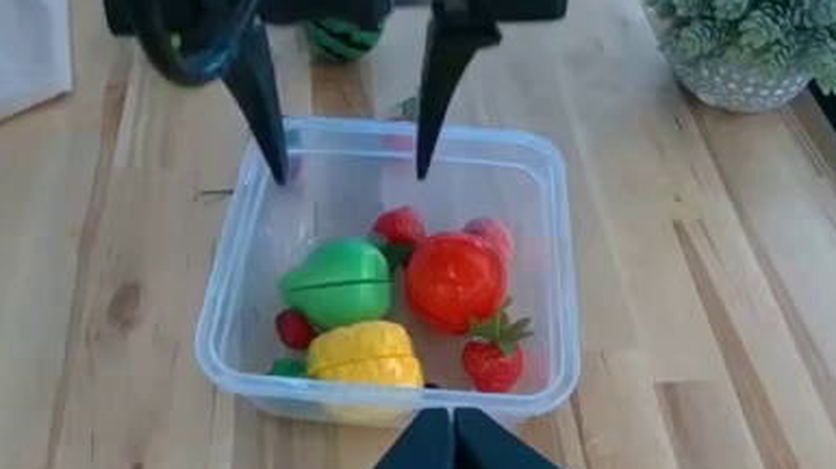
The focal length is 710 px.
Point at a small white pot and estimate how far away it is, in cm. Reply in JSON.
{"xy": [732, 87], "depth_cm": 46.4}
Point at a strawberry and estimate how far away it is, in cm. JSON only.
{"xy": [491, 357], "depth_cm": 36.1}
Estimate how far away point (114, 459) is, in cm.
34.8
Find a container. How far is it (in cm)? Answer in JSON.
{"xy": [496, 176], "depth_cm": 40.2}
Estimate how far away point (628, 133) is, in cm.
48.4
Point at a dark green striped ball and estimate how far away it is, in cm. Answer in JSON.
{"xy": [331, 46], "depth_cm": 49.6}
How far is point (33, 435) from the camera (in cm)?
35.5
